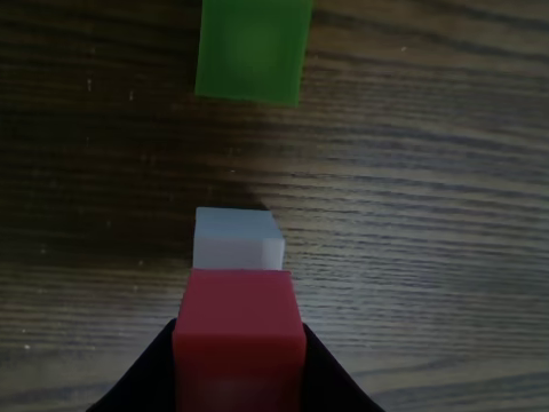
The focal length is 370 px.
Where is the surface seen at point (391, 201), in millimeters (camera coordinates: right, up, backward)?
(42, 1, -139)

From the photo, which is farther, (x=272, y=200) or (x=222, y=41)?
(x=272, y=200)

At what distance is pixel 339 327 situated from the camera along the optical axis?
0.151m

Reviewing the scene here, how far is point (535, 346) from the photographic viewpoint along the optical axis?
0.560 ft

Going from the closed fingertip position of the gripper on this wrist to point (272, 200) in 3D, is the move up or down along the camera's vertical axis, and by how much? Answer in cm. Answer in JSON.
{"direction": "up", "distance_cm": 3.8}

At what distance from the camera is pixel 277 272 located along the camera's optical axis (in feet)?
0.330

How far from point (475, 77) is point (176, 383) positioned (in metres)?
0.131

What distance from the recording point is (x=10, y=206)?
0.115 m

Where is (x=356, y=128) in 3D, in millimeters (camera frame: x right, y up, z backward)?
(27, 26, -129)

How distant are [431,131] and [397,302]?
0.067 meters

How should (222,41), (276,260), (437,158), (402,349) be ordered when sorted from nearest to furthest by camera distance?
(222,41) < (276,260) < (437,158) < (402,349)

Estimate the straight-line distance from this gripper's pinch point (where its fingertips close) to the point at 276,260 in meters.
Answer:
0.029

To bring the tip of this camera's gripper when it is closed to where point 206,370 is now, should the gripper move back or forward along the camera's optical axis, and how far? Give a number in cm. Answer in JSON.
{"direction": "back", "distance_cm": 1.8}

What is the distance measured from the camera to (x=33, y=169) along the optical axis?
11.4 centimetres

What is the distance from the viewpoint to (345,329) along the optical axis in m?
0.152

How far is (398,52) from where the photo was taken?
124mm

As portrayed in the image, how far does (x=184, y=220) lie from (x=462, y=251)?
0.349 ft

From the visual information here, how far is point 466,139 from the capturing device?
137 millimetres

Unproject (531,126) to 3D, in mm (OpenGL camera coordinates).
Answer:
(89, 28, -140)

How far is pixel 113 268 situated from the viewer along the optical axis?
0.420 feet

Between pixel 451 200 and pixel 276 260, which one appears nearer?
pixel 276 260

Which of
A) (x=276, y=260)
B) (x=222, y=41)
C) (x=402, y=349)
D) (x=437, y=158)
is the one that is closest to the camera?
(x=222, y=41)

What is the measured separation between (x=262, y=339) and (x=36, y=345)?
10.6 centimetres

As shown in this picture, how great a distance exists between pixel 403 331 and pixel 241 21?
13.2 centimetres

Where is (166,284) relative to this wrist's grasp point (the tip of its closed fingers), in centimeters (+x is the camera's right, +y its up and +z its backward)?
(-2.9, 0.7, -3.8)

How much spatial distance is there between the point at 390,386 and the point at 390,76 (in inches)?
4.99
